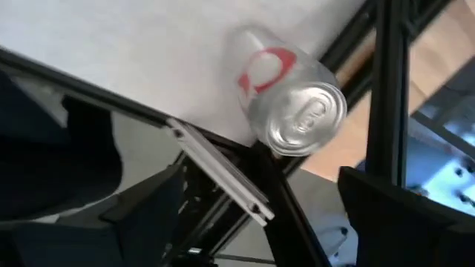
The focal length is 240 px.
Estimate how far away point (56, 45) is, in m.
0.20
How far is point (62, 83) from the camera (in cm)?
21.5
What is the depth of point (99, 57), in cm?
21.6
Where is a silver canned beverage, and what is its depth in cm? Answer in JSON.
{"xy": [291, 96], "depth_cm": 14.4}
